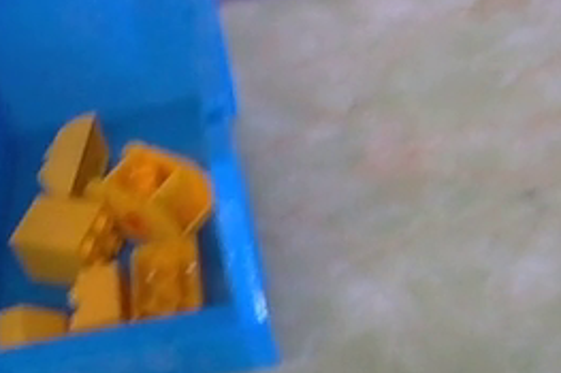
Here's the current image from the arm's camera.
If you stood in front of the camera looking at it, would the orange lego located at <62, 235> be on your right?
Answer:
Yes
To make the centring error on the orange lego located at <62, 235> worse, should the camera be rotated left or right?
Answer:
Right
